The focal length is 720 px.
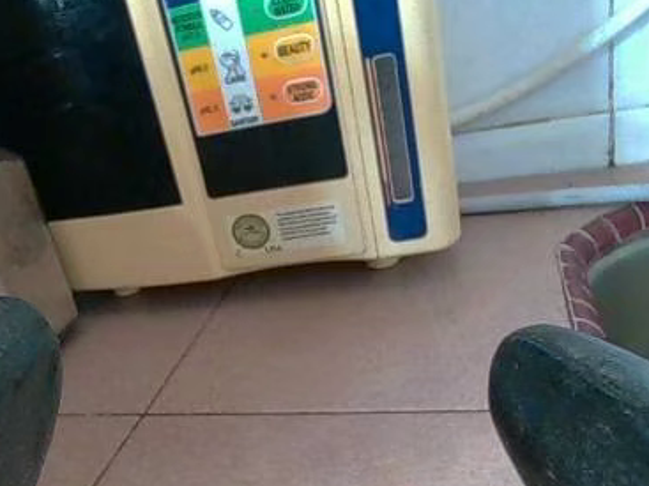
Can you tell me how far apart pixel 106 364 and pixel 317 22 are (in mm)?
195

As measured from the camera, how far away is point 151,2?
0.329 m

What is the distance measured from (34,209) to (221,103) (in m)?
0.113

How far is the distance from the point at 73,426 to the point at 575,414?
271 millimetres

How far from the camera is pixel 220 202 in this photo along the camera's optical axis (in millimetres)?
360

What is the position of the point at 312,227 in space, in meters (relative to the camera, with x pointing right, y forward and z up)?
(-0.007, 0.360, 0.007)

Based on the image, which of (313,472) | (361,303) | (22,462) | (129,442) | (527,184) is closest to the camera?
(22,462)

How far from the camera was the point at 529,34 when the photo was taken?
47.2cm

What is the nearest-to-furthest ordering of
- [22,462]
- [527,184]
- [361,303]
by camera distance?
1. [22,462]
2. [361,303]
3. [527,184]

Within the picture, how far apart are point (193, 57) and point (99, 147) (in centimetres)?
7.0

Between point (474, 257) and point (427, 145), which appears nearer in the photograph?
point (427, 145)

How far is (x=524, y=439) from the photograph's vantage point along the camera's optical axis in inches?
3.63

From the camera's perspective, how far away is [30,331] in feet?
0.288

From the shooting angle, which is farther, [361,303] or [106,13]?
[361,303]

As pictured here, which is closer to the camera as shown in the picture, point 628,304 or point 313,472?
point 313,472

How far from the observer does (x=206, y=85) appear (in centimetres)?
33.9

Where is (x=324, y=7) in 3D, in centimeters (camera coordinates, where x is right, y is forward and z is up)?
(-0.1, 32.2, 10.2)

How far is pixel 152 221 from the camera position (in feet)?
1.215

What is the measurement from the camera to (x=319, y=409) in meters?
0.290

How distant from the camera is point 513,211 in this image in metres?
0.451

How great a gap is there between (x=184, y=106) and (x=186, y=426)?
0.154 metres

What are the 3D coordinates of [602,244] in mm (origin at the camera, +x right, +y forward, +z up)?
(148, 403, -2)

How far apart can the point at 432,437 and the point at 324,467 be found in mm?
42
